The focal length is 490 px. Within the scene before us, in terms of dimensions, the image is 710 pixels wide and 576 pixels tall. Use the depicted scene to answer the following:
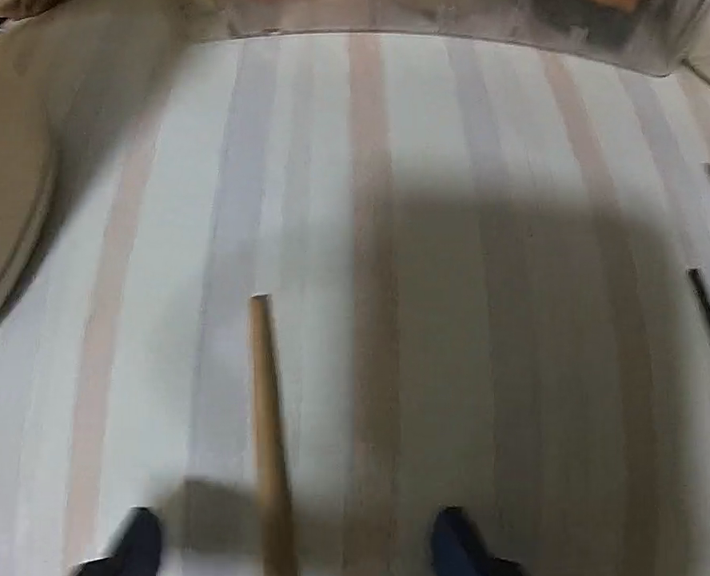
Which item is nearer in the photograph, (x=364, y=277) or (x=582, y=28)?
(x=364, y=277)

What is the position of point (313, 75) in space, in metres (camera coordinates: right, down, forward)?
(-0.014, -0.086, 0.182)

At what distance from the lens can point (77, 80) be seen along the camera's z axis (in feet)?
0.629

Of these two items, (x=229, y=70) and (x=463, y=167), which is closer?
(x=463, y=167)

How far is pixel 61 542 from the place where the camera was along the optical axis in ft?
0.364

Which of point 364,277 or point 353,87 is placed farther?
point 353,87

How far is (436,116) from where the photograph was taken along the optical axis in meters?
0.172

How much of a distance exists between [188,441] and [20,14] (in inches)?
11.72

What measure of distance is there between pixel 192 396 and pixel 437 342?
7.2 centimetres

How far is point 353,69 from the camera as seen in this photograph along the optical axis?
0.183 meters

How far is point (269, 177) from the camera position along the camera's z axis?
0.527 ft

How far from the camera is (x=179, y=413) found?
12.8 cm

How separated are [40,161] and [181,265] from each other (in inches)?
2.89

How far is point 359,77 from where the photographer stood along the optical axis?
7.12 inches

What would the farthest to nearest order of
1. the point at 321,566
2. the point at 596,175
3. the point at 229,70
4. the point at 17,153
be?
the point at 229,70 > the point at 596,175 > the point at 17,153 > the point at 321,566

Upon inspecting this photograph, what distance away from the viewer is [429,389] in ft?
0.430

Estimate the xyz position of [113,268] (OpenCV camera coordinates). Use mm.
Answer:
(-79, -9, 148)

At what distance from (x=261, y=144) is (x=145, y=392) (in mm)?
94

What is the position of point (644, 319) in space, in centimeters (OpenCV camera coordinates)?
(9.6, 0.6, 14.0)

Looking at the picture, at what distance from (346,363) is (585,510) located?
0.081 m

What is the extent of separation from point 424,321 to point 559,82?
129 mm

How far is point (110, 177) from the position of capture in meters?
0.164

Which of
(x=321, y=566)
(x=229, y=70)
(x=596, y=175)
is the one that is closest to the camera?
(x=321, y=566)
